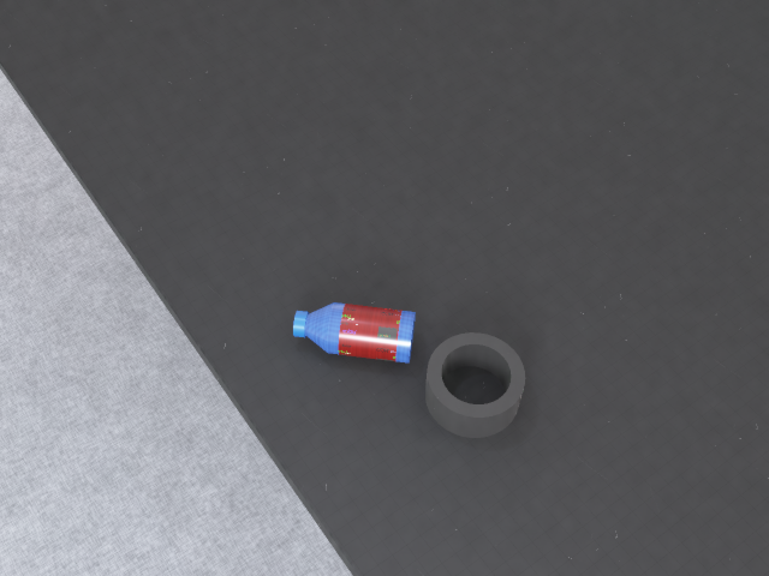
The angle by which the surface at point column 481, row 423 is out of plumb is 1 degree.
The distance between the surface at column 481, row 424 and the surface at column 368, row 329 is 6.4 inches.
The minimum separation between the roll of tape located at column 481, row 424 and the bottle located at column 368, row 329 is 1.0 inches.
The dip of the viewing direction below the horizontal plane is 54 degrees.
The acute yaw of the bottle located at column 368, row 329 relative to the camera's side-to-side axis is 8 degrees.
